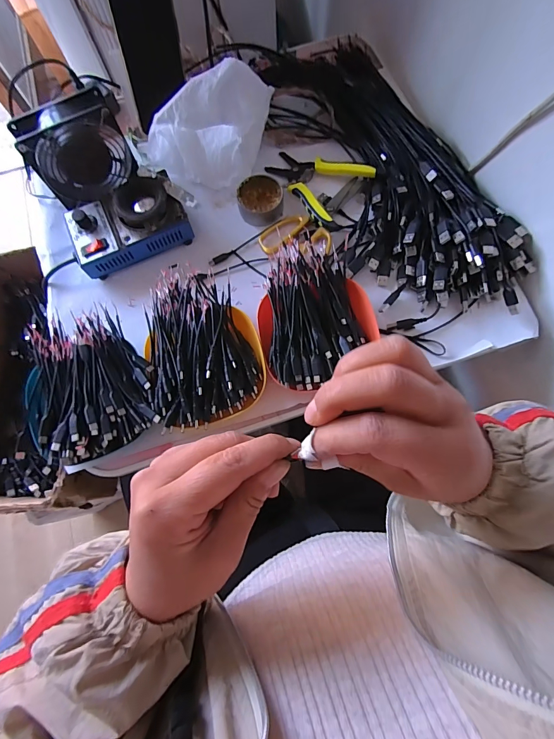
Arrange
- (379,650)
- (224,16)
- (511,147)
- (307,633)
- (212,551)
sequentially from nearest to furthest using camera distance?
(212,551) → (379,650) → (307,633) → (511,147) → (224,16)

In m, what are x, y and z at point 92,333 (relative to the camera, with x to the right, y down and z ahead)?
(-0.218, -0.043, 0.421)

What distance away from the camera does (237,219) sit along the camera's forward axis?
1.655 feet

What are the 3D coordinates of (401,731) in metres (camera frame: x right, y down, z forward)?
(0.061, 0.175, 0.173)

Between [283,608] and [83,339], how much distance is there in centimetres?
34.9

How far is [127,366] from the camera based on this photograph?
0.411 meters

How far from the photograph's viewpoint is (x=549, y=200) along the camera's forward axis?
392 mm

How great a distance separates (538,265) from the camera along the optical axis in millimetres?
431

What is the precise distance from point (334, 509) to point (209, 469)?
0.307 m

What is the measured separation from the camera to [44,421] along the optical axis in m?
0.392

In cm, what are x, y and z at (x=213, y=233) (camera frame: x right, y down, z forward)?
(-9.0, -19.2, 50.6)

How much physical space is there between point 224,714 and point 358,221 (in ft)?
1.649

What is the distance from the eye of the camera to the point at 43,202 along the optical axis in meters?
0.525

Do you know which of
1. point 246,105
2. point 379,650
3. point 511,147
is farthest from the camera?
point 246,105

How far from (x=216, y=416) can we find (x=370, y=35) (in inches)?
26.57

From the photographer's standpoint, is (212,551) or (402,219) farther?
(402,219)

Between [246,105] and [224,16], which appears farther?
[224,16]

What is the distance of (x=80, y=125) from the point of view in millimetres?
451

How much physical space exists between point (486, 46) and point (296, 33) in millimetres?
732

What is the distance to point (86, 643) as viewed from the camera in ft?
0.639

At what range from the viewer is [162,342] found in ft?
1.359

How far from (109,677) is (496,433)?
10.40 inches

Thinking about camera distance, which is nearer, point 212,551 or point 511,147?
point 212,551
